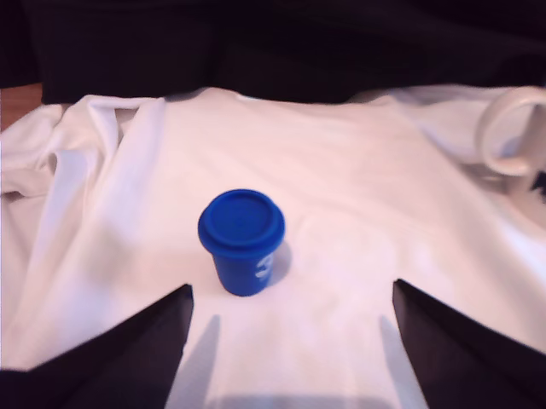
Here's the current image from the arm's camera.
Distance from the capsule @ (242, 240) to the spot at (301, 370)? Answer in a sentence. The actual distance between the spot at (301, 370) and the capsule @ (242, 240) is close to 5.7 centimeters.
Estimate depth: the capsule @ (242, 240). Answer in a sentence. Relative to the camera, the capsule @ (242, 240) sits at a depth of 13.3 centimeters.
How far off is the spot at (276, 119) from whoever took this picture? Answer in a sentence. The spot at (276, 119) has a depth from the camera of 27.7 centimeters.
Camera-to-spot at (203, 101) range? Answer in a sentence. In this image, the depth of the spot at (203, 101) is roughly 29.0 centimeters.
Report the depth difference of the spot at (396, 252) with respect to the spot at (301, 370). Answer in a sentence. The spot at (396, 252) is farther from the camera than the spot at (301, 370) by 4.4 centimeters.
Please verify whether the lens is less than 30 centimeters from the spot at (212, 196). yes
